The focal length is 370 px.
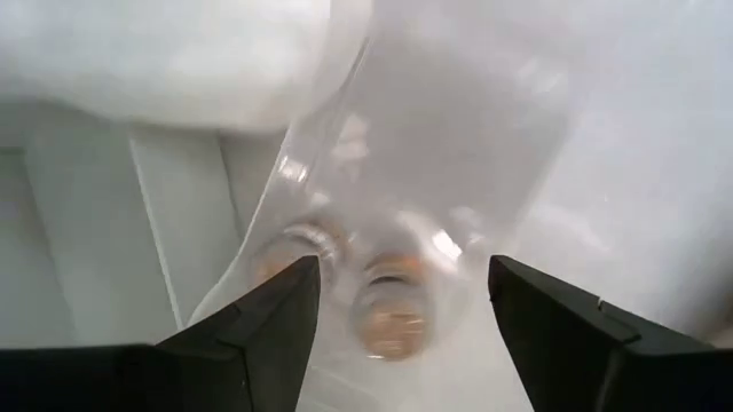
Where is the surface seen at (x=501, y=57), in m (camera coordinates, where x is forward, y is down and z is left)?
(0.184, -0.074, -0.063)

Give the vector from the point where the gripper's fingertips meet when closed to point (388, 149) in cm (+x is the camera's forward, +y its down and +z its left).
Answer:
(8.9, -4.9, 0.3)

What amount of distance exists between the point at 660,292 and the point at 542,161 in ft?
0.322

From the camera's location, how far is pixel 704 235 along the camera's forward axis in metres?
0.192

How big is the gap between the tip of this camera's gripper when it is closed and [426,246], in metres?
0.100

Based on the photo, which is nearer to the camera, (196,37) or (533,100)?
(196,37)

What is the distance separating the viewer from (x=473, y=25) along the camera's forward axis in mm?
182

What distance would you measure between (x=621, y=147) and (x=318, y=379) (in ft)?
0.707

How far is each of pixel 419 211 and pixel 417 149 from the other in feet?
0.110

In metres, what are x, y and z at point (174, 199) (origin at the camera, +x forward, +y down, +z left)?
(0.215, -0.004, 0.116)

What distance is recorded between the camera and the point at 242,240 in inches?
8.54

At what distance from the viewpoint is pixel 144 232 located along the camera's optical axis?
0.222m

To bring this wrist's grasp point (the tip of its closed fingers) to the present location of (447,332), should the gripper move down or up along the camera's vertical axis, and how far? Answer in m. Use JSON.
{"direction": "down", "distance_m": 0.055}

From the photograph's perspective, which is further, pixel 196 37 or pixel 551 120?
pixel 551 120

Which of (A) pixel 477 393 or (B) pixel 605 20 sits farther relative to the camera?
(A) pixel 477 393

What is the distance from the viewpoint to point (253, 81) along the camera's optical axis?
157mm

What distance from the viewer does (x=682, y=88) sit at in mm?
179

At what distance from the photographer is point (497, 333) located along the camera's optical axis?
21.4cm

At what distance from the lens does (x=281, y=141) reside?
0.202 meters

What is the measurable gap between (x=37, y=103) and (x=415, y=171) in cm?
19.2

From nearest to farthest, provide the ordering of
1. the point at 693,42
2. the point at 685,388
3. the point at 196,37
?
the point at 685,388 < the point at 196,37 < the point at 693,42

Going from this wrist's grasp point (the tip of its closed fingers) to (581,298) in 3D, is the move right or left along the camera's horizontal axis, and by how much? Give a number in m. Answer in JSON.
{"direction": "right", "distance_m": 0.032}

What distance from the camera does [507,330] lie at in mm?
94

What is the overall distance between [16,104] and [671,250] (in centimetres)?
33.5

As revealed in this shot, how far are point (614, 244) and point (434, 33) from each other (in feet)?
0.477

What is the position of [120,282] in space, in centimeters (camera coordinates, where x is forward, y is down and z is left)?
(23.0, 4.7, 15.8)

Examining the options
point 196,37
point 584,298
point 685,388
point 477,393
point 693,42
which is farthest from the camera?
point 477,393
